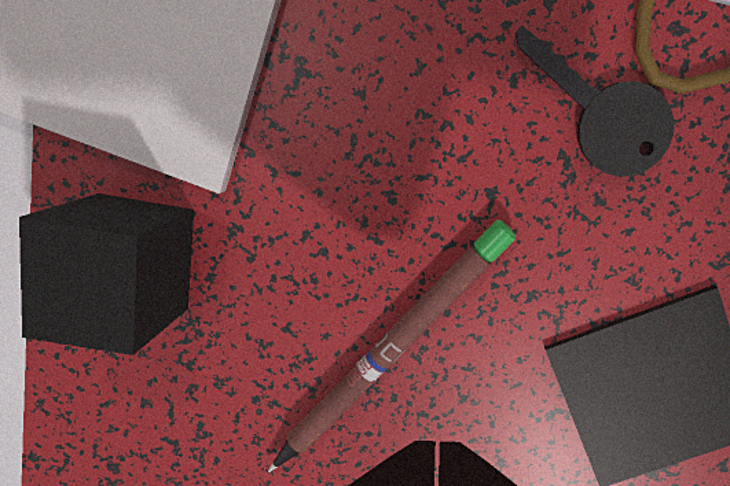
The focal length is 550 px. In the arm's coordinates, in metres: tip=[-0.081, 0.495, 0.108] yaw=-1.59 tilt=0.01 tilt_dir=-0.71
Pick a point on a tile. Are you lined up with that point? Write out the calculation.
Tile: pixel (656, 387)
Where the gripper would land: (439, 360)
Offset right in the picture ≈ 0.066 m
Offset up in the picture ≈ -0.006 m
Picture right, in the arm's axes = (cos(yaw), sin(yaw)) = (cos(-1.59), sin(-1.59)) = (-0.019, -1.000)
Picture up, in the arm's axes = (-sin(yaw), cos(yaw)) = (1.000, -0.019)
Move = offset right · picture right + offset up · picture up = 0.066 · (-0.019, -1.000) + (-0.006) · (1.000, -0.019) = (-0.007, -0.066) m
New position = tip + move = (-0.081, 0.495) + (-0.007, -0.066) = (-0.088, 0.429) m
Distance to move = √((-0.007)² + (-0.066)²) = 0.066 m
Lined up (within 0.02 m)? 0.066 ≥ 0.02, so no
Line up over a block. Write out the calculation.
Block: pixel (105, 272)
Where the gripper would land: (439, 360)
Offset right in the picture ≈ -0.080 m
Offset up in the picture ≈ 0.036 m
Picture right, in the arm's axes = (cos(yaw), sin(yaw)) = (cos(-1.59), sin(-1.59)) = (-0.019, -1.000)
Picture up, in the arm's axes = (-sin(yaw), cos(yaw)) = (1.000, -0.019)
Move = offset right · picture right + offset up · picture up = -0.080 · (-0.019, -1.000) + 0.036 · (1.000, -0.019) = (0.038, 0.079) m
New position = tip + move = (-0.081, 0.495) + (0.038, 0.079) = (-0.043, 0.574) m
Distance to move = √(0.038² + 0.079²) = 0.088 m
Lined up before moving (within 0.02 m)? 0.088 ≥ 0.02, so no
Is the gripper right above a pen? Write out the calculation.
Pen: pixel (397, 339)
Where the gripper would land: (439, 360)
Offset right in the picture ≈ -0.012 m
Offset up in the picture ≈ 0.010 m
Picture right, in the arm's axes = (cos(yaw), sin(yaw)) = (cos(-1.59), sin(-1.59)) = (-0.019, -1.000)
Picture up, in the arm's axes = (-sin(yaw), cos(yaw)) = (1.000, -0.019)
Move = offset right · picture right + offset up · picture up = -0.012 · (-0.019, -1.000) + 0.010 · (1.000, -0.019) = (0.010, 0.012) m
New position = tip + move = (-0.081, 0.495) + (0.010, 0.012) = (-0.071, 0.507) m
Distance to move = √(0.010² + 0.012²) = 0.016 m
Lined up (within 0.02 m)? 0.016 < 0.02, so yes
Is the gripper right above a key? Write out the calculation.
Key: pixel (608, 114)
Where the gripper would land: (439, 360)
Offset right in the picture ≈ 0.043 m
Offset up in the picture ≈ 0.075 m
Picture right, in the arm's axes = (cos(yaw), sin(yaw)) = (cos(-1.59), sin(-1.59)) = (-0.019, -1.000)
Picture up, in the arm's axes = (-sin(yaw), cos(yaw)) = (1.000, -0.019)
Move = offset right · picture right + offset up · picture up = 0.043 · (-0.019, -1.000) + 0.075 · (1.000, -0.019) = (0.074, -0.044) m
New position = tip + move = (-0.081, 0.495) + (0.074, -0.044) = (-0.007, 0.451) m
Distance to move = √(0.074² + (-0.044)²) = 0.086 m
Lined up (within 0.02 m)? 0.086 ≥ 0.02, so no
